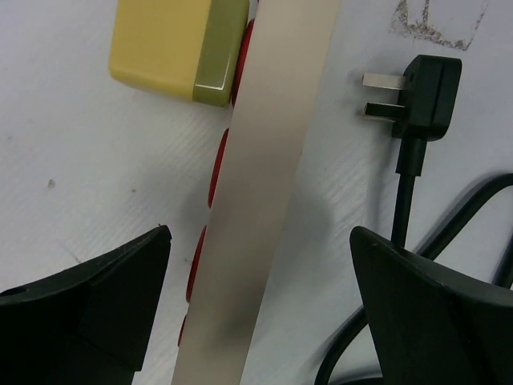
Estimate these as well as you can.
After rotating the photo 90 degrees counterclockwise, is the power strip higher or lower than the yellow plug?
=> higher
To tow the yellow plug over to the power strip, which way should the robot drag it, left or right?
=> right
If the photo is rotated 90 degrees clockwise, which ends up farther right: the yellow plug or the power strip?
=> the yellow plug
